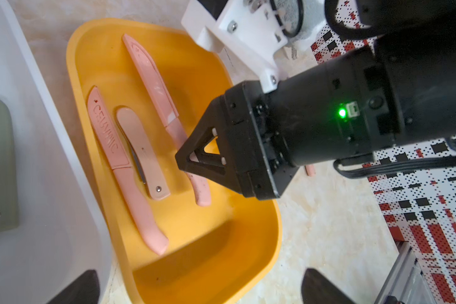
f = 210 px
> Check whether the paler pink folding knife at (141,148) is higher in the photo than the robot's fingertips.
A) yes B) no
A) yes
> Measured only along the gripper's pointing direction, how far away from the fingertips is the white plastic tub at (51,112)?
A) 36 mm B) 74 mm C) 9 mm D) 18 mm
B) 74 mm
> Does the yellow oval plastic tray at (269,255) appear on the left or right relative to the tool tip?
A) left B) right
B) right
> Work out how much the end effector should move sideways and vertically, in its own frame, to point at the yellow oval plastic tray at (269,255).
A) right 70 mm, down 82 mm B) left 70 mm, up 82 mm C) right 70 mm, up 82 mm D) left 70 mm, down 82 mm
A) right 70 mm, down 82 mm
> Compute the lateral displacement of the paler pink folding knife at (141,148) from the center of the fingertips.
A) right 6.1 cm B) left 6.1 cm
B) left 6.1 cm
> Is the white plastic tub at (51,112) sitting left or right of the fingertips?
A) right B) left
B) left
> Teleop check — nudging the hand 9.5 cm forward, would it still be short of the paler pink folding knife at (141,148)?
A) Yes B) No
A) Yes
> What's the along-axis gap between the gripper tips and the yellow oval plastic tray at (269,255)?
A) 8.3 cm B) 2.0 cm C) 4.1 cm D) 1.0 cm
A) 8.3 cm
